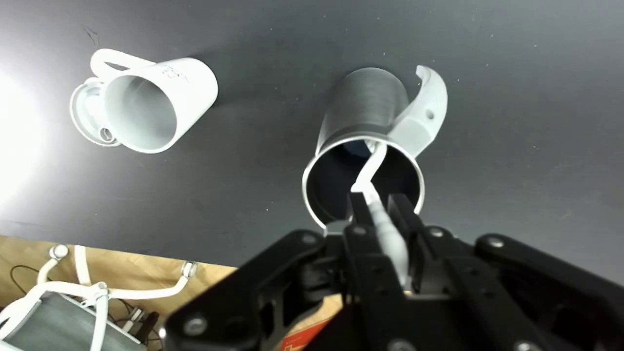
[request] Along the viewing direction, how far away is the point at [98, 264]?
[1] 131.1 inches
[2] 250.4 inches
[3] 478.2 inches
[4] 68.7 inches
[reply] 4
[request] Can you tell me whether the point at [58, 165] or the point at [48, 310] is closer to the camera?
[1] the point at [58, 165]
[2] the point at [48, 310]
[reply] 1
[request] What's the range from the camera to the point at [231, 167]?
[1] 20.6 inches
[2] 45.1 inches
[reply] 1
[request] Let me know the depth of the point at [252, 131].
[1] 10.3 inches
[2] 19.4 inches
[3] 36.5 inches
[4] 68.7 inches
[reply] 2
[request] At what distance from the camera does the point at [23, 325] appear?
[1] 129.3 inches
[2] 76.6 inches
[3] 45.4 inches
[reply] 3
